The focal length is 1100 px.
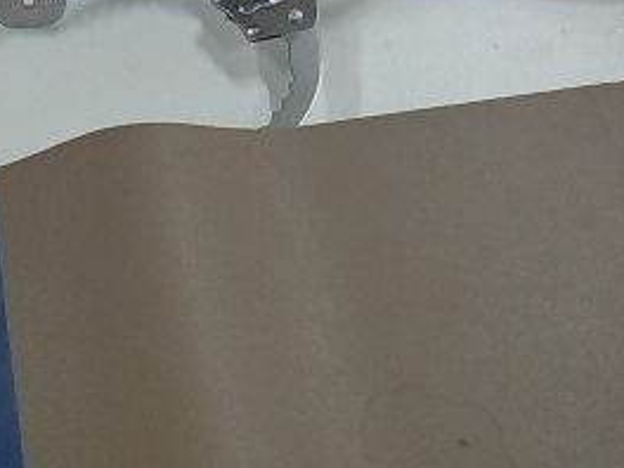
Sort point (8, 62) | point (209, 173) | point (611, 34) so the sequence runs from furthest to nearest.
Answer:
point (611, 34)
point (8, 62)
point (209, 173)

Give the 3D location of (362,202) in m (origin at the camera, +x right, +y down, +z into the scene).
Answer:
(0.015, -0.010, 0.341)

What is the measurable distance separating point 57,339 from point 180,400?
0.040 metres

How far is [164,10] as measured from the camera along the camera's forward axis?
0.533 metres

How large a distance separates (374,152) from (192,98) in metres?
0.170

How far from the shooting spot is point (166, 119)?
49.3 centimetres

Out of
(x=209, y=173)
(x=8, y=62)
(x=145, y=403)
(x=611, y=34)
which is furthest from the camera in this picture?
(x=611, y=34)

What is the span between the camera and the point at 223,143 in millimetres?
347

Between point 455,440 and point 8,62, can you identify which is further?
point 8,62

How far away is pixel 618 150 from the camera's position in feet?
1.181

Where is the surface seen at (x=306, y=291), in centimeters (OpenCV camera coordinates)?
(-0.2, 1.7, 32.0)

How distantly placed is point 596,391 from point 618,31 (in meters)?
0.285

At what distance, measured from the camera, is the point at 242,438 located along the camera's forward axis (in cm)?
29.1

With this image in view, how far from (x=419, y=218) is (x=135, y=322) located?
9.2cm

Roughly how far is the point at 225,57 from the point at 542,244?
0.227 meters

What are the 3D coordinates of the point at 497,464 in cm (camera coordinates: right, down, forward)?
(5.0, 6.2, 29.2)

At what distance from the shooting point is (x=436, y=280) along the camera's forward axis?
32.6 cm

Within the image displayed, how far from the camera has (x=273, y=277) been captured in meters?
0.322

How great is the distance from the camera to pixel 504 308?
32.2cm

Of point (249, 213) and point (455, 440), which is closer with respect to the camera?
point (455, 440)

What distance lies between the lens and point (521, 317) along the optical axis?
0.320 metres

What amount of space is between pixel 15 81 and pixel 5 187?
7.13 inches
